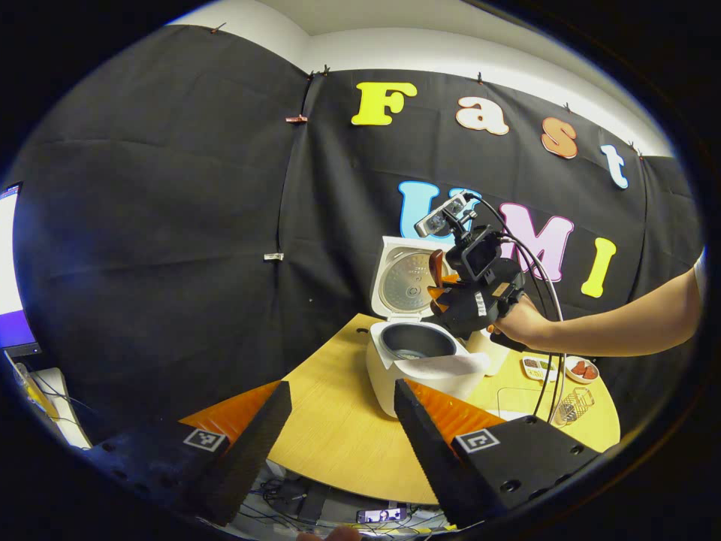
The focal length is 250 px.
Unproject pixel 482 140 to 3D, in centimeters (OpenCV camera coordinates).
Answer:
(52.6, -61.6, 77.7)

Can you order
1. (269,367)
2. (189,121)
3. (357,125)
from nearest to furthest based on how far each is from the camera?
(189,121), (357,125), (269,367)

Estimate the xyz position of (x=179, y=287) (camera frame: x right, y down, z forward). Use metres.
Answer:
(-0.573, 0.058, 0.607)

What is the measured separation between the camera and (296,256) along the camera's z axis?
1057mm

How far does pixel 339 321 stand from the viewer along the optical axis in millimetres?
1076

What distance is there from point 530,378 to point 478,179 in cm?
86.4

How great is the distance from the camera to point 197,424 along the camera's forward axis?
7.0 centimetres

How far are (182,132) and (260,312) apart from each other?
0.88 meters

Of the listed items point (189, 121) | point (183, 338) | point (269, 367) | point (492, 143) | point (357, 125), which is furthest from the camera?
point (269, 367)

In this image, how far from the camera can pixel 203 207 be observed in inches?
25.23

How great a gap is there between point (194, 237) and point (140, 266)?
0.21 metres

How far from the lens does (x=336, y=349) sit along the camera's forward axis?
2.389 ft

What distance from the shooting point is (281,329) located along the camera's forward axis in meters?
1.14

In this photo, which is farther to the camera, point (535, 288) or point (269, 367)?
point (269, 367)

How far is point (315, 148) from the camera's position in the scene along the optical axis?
0.96 metres

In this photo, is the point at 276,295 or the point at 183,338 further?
the point at 276,295

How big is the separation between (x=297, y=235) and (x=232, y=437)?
103.4 cm

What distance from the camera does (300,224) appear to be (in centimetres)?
103.3

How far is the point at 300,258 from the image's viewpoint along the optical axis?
3.471 feet

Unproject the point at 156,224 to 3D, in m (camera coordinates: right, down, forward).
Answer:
(-0.579, -0.158, 0.493)

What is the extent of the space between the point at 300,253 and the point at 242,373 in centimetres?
69.3

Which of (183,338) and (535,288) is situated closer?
(183,338)

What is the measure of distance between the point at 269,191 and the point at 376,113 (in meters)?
0.63
